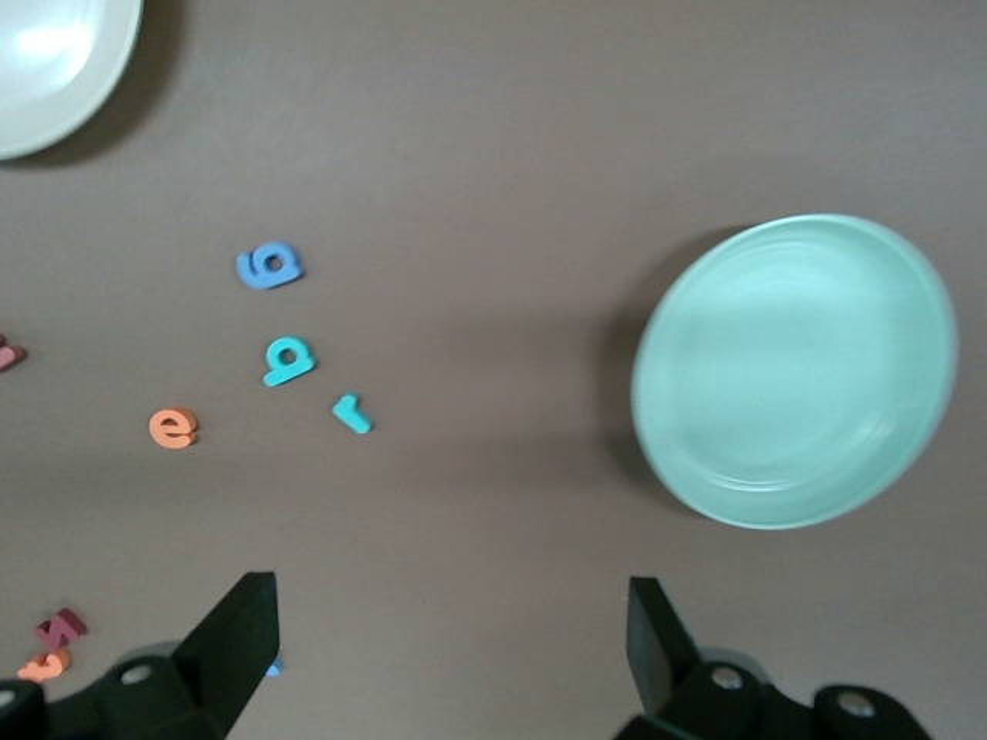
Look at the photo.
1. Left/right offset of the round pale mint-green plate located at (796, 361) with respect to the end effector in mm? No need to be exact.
203 to the right
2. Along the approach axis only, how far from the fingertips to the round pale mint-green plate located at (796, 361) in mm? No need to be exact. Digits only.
219
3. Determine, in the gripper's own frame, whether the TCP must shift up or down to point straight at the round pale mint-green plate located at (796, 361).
up
